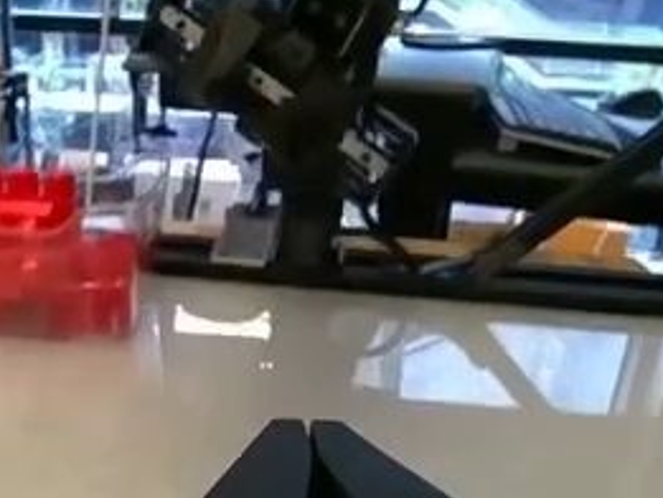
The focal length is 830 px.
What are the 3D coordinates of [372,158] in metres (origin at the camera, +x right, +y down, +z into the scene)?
(0.023, -0.056, 0.533)

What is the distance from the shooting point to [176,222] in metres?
0.817

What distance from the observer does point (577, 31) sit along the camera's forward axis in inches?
143.51

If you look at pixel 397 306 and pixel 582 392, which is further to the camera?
pixel 397 306

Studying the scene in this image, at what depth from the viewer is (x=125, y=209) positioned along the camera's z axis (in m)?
0.643

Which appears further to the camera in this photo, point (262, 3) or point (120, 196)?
point (120, 196)

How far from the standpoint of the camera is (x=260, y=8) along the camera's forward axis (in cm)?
53.5

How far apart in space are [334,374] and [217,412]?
10.1cm

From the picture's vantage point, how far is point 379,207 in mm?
1072

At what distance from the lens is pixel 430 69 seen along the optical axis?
3.546ft

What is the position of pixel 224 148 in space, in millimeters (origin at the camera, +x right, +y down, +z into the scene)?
(-134, -122, 1013)

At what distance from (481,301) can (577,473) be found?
0.260 metres

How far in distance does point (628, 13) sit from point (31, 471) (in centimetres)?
365.4

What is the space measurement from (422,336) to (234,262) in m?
0.179

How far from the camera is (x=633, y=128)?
117.2cm

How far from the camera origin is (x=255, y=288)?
71.3 centimetres

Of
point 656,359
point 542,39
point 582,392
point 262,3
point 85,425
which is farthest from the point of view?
point 542,39

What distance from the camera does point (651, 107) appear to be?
1399 millimetres

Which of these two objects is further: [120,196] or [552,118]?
[552,118]

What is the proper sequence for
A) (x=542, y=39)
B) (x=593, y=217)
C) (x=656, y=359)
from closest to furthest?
(x=656, y=359) < (x=593, y=217) < (x=542, y=39)

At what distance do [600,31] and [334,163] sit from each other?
340.3 cm

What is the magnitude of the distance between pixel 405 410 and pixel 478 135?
567mm

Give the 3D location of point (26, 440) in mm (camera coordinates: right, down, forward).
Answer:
(-176, 111, 449)
